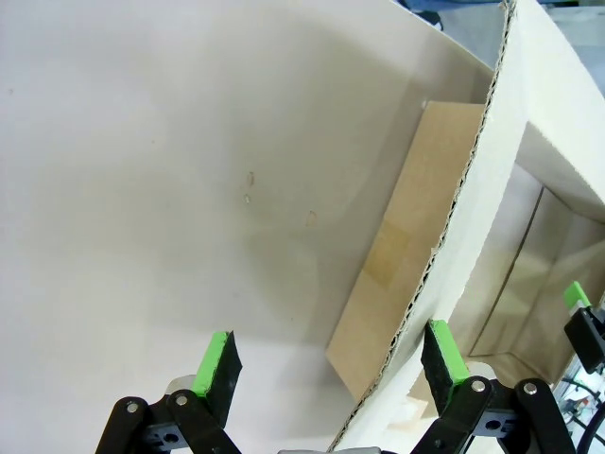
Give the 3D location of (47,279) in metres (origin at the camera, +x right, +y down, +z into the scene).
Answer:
(-0.191, 0.035, 0.205)

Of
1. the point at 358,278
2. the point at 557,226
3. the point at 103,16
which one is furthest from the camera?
the point at 557,226

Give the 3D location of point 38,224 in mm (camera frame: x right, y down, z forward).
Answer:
(-187, -5, 192)

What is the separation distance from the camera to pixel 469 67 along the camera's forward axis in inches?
10.54

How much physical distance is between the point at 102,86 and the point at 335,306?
0.834 ft

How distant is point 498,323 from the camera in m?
0.407

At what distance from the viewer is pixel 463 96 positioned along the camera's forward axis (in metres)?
0.275

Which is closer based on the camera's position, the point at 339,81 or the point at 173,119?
the point at 173,119

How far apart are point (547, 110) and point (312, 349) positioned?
28.8 cm

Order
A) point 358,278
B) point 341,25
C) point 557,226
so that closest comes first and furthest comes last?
point 341,25 < point 358,278 < point 557,226

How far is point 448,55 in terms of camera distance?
10.11 inches

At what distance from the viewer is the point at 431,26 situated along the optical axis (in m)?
0.243

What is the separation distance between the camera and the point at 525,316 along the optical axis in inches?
17.11

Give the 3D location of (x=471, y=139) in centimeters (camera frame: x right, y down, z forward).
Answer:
(11.8, -6.5, 21.5)

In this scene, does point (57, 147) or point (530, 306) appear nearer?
point (57, 147)

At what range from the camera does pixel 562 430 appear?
63 mm

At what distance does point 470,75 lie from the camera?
0.271m

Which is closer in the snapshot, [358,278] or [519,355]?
[358,278]

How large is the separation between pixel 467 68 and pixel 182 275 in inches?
11.95

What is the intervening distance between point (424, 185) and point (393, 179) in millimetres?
34

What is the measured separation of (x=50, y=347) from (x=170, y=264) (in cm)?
13.6

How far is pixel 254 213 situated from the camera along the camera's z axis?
0.247 m

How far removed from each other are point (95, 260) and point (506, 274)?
0.437 meters
